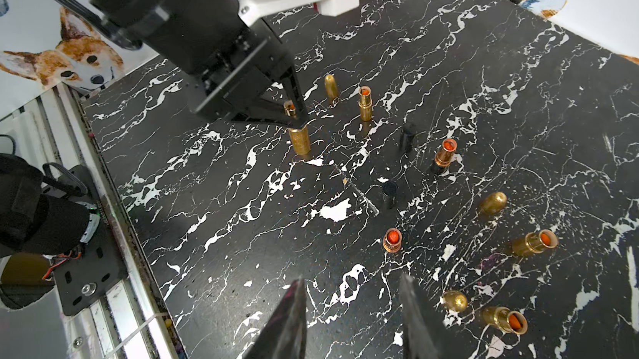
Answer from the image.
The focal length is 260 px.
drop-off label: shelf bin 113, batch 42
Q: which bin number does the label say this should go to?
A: it should go to bin 113.
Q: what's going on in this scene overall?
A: a robot setup is working over a dark surface with white marble-like veins. lots of small brass-coloured cylinders are scattered around, some standing and some lying down, and a black gripper is reaching in near one of them.
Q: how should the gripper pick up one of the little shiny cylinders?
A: close gently around the middle of its side and lift straight up, since it's smooth and could roll away.
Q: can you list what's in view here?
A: there are small brass-coloured cylinders, some with orange-red ends, a couple of small dark pieces, a black marble-patterned surface, black gripper parts and a picture of a dog-like animal.
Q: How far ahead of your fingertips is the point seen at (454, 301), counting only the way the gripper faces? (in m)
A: 0.103 meters
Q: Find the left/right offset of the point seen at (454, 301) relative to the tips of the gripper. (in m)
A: right by 0.099 meters
